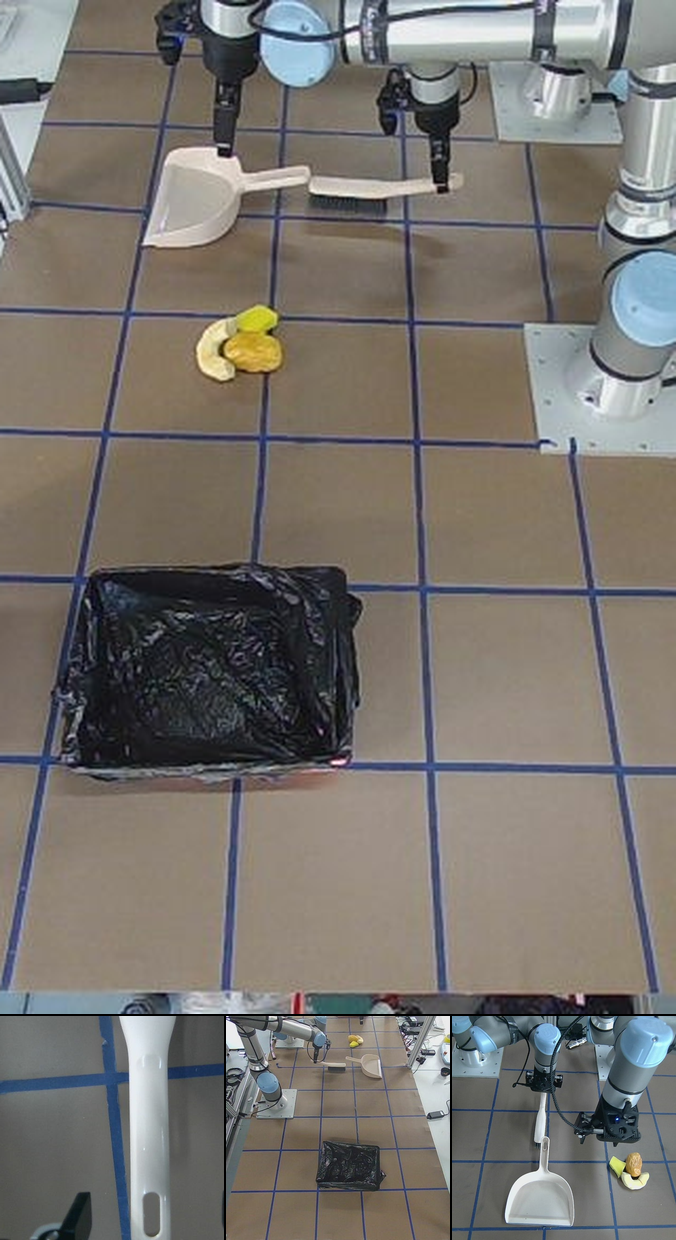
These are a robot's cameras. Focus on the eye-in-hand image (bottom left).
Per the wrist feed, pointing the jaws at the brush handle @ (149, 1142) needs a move up.
